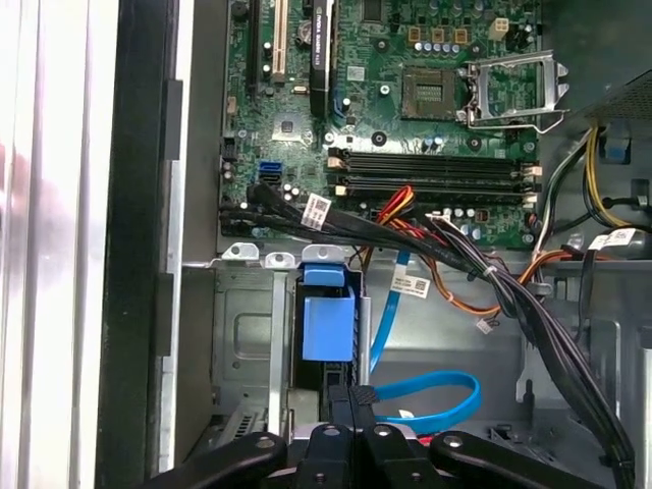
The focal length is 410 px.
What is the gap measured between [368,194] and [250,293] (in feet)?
0.395

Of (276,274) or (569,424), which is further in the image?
(569,424)

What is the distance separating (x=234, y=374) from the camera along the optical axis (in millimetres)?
317

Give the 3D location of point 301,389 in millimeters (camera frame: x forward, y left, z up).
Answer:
(171, 10, -60)

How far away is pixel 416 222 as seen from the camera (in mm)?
272

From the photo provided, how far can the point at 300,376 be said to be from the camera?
171 millimetres

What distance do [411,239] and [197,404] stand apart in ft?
0.563

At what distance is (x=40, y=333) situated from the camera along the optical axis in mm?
321

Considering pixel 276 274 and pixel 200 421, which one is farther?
pixel 200 421

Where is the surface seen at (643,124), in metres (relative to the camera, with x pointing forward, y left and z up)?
(0.301, -0.241, 0.093)

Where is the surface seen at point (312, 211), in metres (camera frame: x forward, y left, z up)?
(0.236, 0.007, 0.022)

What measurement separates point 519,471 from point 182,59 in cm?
17.5

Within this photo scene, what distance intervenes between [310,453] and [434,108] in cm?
28.1

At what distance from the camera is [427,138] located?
0.313 metres

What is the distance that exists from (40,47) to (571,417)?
0.487 meters

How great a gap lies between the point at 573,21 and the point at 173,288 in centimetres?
32.6

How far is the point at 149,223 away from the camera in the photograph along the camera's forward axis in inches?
5.93

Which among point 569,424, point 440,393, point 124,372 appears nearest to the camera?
point 124,372

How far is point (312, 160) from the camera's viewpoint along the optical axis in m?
0.311

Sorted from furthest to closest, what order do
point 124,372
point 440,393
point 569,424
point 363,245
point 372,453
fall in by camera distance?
point 440,393
point 569,424
point 363,245
point 124,372
point 372,453

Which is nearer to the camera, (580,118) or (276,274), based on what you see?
(276,274)

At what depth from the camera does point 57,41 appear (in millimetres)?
327

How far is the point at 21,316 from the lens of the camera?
0.321 meters
